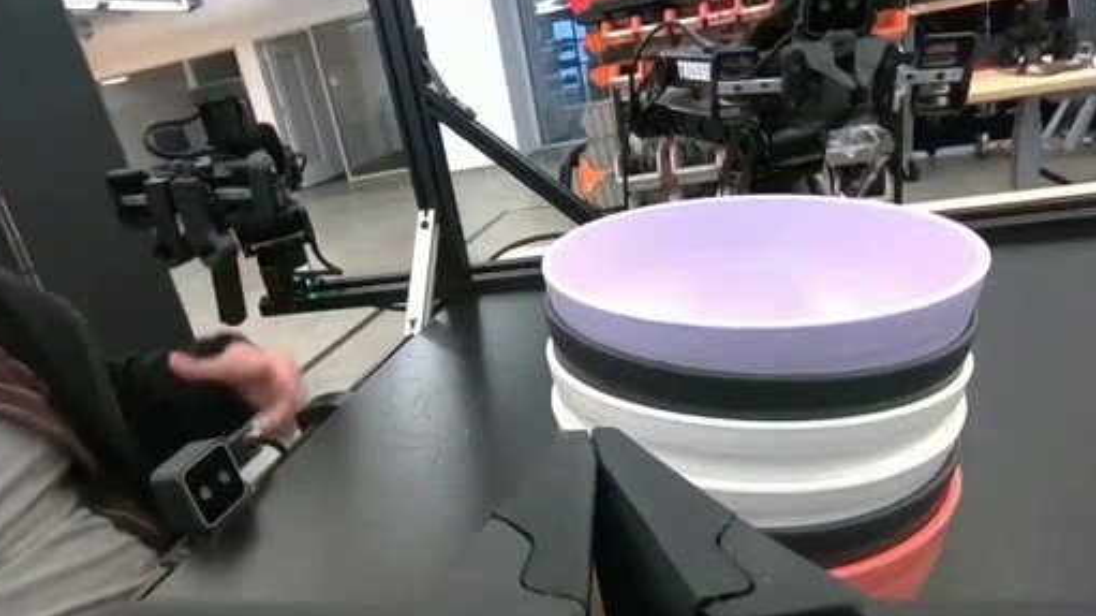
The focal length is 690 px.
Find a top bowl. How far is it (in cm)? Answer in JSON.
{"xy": [762, 284], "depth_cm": 29.8}
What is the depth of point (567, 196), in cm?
72.6
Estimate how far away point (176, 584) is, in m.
0.388
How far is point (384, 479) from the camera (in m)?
0.450
